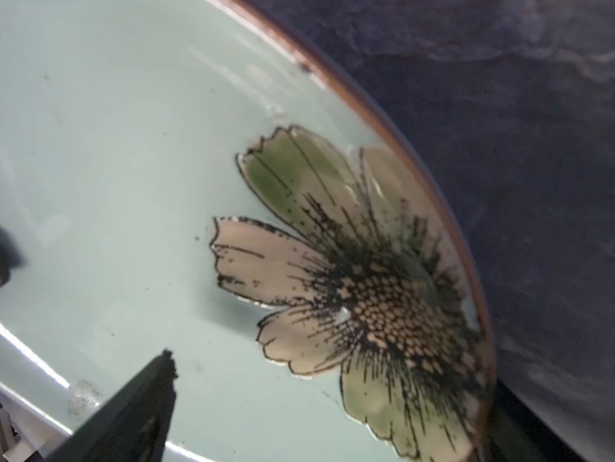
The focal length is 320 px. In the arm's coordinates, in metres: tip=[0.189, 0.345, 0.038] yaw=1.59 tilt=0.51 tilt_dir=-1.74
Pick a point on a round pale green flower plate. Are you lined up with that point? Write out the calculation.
Round pale green flower plate: at (78, 100)
Going straight down, the gripper lands at: (324, 347)
Error right in the picture ≈ -0.059 m
Error up in the picture ≈ 0.071 m
Picture right, in the arm's axes = (cos(yaw), sin(yaw)) = (cos(1.59), sin(1.59)) = (-0.019, 1.000)
Picture up, in the arm's axes = (-sin(yaw), cos(yaw)) = (-1.000, -0.019)
Move = error right × picture right + error up × picture up = -0.059 × (-0.019, 1.000) + 0.071 × (-1.000, -0.019) = (-0.070, -0.060) m
Goal = tip + move = (0.189, 0.345) + (-0.070, -0.060) = (0.119, 0.285) m
Length of the move = √((-0.070)² + (-0.060)²) = 0.092 m
Lined up (within 0.02 m)? 0.092 ≥ 0.02, so no
